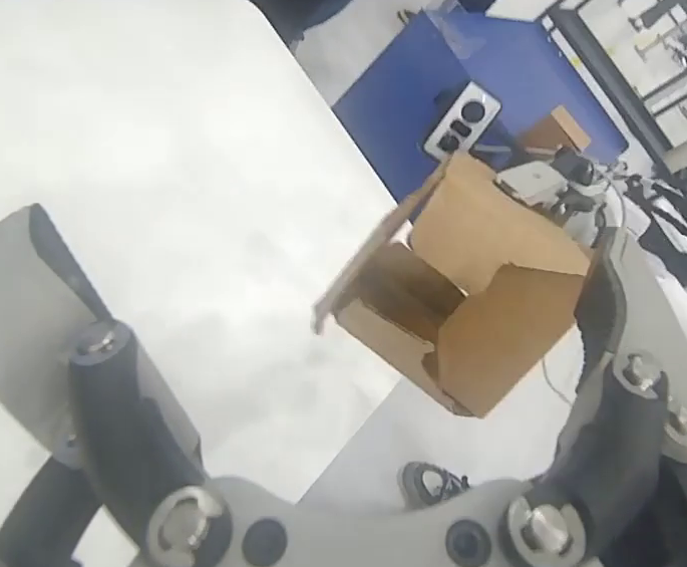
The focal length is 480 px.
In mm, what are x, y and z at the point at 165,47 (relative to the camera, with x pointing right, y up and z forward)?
(-225, 294, 575)

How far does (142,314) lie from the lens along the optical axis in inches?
17.73

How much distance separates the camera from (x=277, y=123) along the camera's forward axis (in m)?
0.640

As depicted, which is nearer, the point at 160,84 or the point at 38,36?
the point at 38,36

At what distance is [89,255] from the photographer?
441 mm

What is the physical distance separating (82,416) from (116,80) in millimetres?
555

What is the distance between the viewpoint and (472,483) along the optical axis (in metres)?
1.508

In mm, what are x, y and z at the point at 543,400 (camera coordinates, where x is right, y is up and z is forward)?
(758, -446, 1852)

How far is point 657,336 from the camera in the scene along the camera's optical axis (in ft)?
0.304

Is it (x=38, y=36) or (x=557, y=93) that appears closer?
(x=38, y=36)

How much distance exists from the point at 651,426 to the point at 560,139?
0.733 m

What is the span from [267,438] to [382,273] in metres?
0.318

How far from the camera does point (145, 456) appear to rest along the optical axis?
7.0 centimetres

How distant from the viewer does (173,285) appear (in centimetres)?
47.6

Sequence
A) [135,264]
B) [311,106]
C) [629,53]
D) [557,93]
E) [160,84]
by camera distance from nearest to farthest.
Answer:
[135,264] → [160,84] → [311,106] → [557,93] → [629,53]

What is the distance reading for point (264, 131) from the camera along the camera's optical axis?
0.623 meters

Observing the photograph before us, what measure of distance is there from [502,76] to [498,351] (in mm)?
764

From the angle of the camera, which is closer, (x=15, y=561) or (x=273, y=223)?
(x=15, y=561)

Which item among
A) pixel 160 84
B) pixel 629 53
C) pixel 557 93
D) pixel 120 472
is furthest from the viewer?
pixel 629 53

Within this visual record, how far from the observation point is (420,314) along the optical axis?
205 millimetres

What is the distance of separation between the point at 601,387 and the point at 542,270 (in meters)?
0.097

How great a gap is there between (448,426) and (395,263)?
1436mm

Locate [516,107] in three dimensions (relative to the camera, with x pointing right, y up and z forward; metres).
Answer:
(0.297, 0.300, 0.778)
